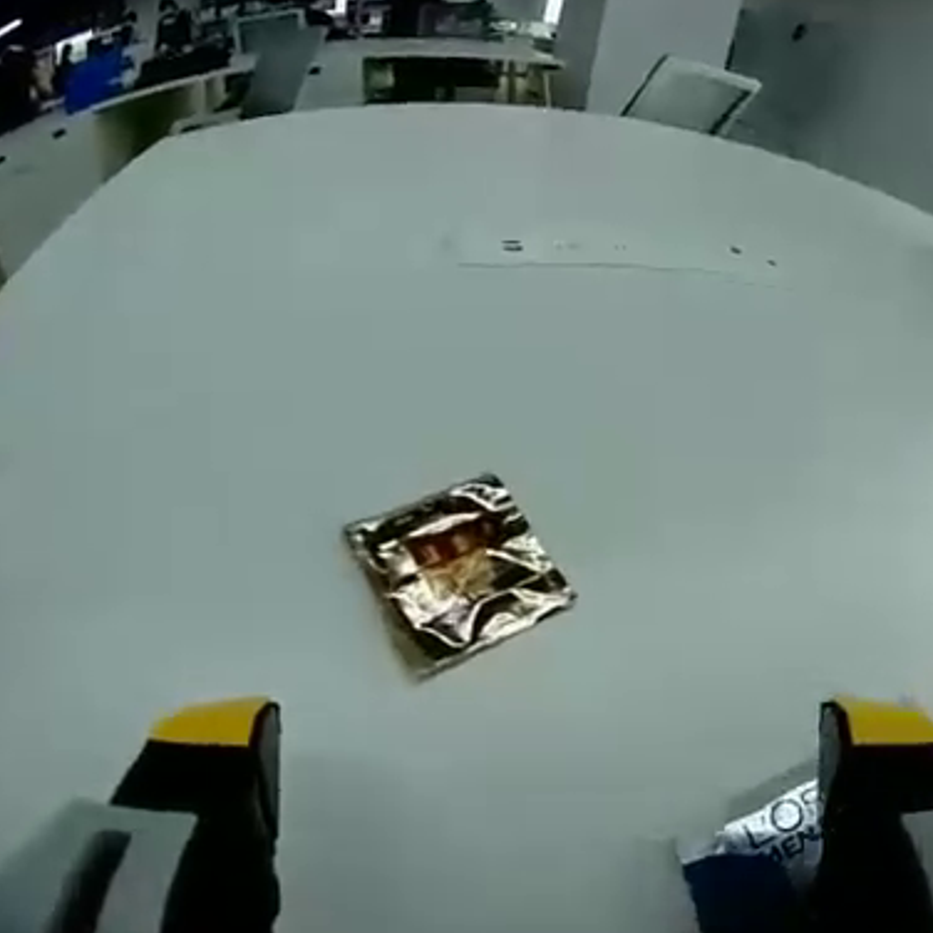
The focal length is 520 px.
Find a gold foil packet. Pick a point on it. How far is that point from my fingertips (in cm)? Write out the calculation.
Where the fingertips would meet: at (525, 675), depth ≈ 12.4 cm
Gold foil packet: at (457, 562), depth ≈ 18.0 cm
Forward = object depth − fingertip depth = 18.0 − 12.4 = 5.6 cm
Right of the fingertips ≈ -2.5 cm
Down from the fingertips ≈ -1.9 cm
Distance = √(forward² + right² + down²) = √(5.6² + (-2.5)² + (-1.9)²) = 6.4 cm
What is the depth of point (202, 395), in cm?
21.7
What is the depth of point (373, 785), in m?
0.13
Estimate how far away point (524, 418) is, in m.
0.23
